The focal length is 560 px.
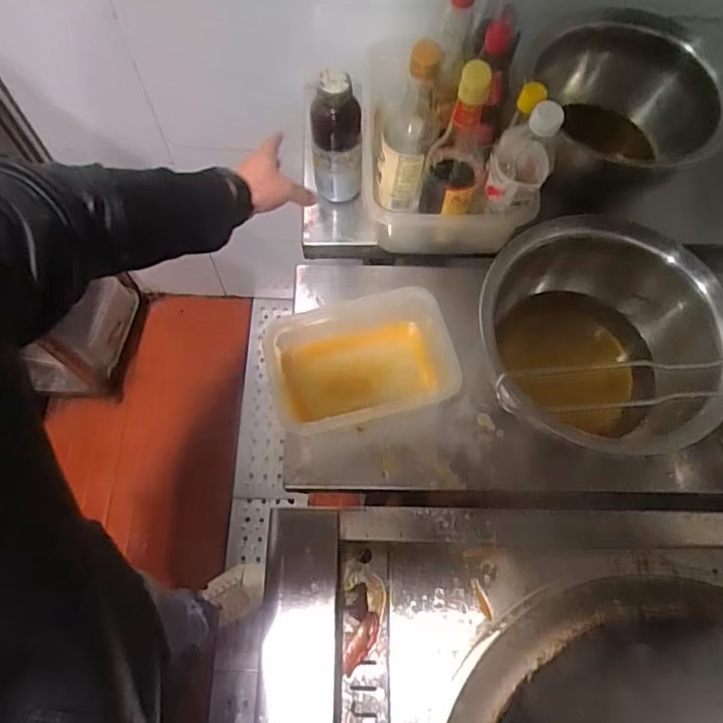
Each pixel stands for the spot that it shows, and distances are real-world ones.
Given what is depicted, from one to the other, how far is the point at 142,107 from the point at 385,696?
0.990 m

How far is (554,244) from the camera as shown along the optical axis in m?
0.652

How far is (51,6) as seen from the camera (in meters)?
0.872

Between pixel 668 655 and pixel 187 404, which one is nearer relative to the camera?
pixel 668 655

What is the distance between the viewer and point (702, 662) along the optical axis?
0.542 meters

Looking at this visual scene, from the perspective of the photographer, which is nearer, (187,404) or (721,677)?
(721,677)

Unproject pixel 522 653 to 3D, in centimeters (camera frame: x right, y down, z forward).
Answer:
(16.7, 30.3, 57.6)

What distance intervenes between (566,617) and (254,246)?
1.157 meters

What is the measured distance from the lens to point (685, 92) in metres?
0.736

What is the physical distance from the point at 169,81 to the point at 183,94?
28 millimetres

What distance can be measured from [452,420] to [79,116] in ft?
2.860

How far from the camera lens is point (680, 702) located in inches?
21.09

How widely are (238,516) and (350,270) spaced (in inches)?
35.66

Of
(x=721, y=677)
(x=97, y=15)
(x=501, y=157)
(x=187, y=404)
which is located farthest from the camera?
(x=187, y=404)

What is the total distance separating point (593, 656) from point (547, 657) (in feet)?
0.194

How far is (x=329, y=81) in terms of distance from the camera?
0.642 metres

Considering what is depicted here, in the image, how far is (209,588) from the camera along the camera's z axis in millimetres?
1300

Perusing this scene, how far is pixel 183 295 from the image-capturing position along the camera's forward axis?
161.4 cm

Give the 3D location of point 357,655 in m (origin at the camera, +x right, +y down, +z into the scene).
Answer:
(-0.004, 0.329, 0.621)

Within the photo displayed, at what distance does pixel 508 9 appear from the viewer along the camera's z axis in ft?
2.205

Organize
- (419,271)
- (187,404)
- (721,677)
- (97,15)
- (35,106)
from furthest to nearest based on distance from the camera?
(187,404), (35,106), (97,15), (419,271), (721,677)

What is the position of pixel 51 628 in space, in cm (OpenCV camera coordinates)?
(-18.5, 15.9, 33.1)

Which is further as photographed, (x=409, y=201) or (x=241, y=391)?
(x=241, y=391)
